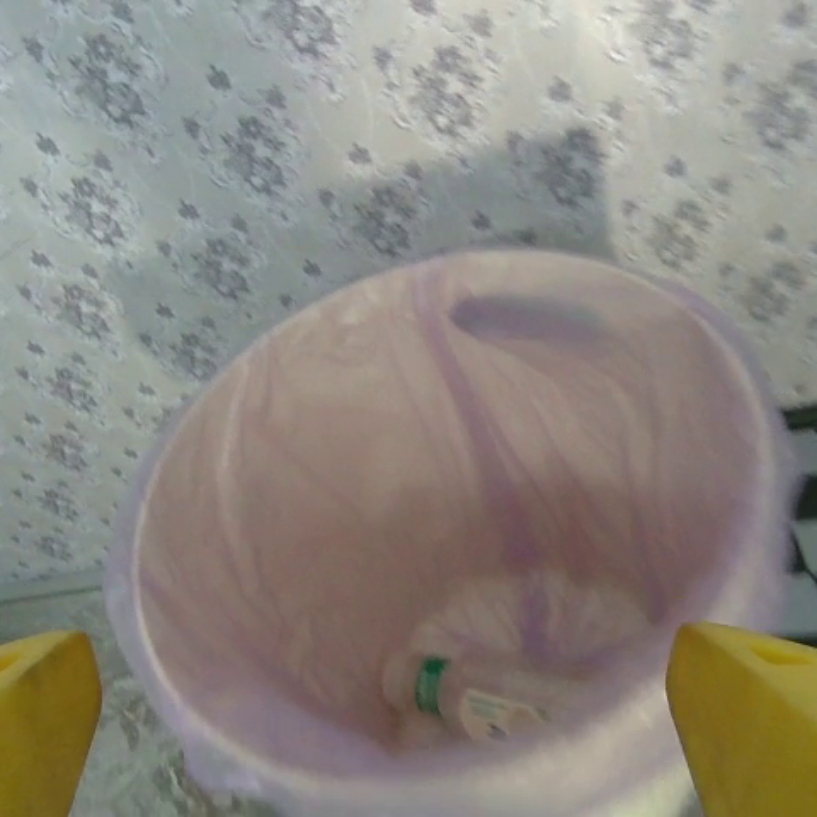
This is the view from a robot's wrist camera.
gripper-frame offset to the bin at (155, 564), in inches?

Measured from the fingertips in gripper coordinates, the bin at (155, 564) lies 3.8 inches to the left, 4.4 inches down and 6.4 inches forward.

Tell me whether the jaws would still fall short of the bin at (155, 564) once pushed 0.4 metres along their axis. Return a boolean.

False

